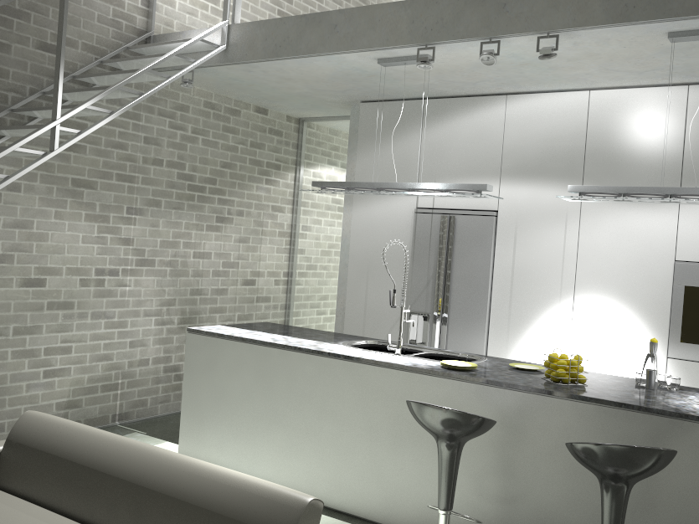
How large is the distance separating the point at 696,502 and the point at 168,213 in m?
4.74

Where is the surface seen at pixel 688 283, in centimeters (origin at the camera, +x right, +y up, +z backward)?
(241, -15, -528)

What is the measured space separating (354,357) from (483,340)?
6.11 feet

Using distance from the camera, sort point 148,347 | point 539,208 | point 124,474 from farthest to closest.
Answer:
1. point 148,347
2. point 539,208
3. point 124,474

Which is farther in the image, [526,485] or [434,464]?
[434,464]

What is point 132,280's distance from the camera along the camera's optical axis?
6308 millimetres

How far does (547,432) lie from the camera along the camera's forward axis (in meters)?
3.90

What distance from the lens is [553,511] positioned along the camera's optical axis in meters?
3.87

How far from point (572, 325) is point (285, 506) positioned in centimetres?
358

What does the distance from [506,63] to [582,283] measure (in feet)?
5.84

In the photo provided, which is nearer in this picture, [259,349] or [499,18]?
[499,18]

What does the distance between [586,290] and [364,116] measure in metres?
2.55

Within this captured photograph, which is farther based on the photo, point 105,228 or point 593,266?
point 105,228

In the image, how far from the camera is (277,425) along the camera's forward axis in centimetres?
488

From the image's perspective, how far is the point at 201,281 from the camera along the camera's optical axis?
6.99 m

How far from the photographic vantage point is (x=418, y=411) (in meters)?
3.61

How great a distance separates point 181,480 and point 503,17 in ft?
10.6

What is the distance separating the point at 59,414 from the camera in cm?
581

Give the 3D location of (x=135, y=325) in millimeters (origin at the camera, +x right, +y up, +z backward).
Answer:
(-1840, -542, -6369)

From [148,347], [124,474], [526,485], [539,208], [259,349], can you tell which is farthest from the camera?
[148,347]

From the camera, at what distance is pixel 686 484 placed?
3529 millimetres

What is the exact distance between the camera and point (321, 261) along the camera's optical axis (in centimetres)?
785

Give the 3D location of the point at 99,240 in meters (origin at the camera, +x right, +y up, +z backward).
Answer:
(-2.02, 0.17, -5.99)
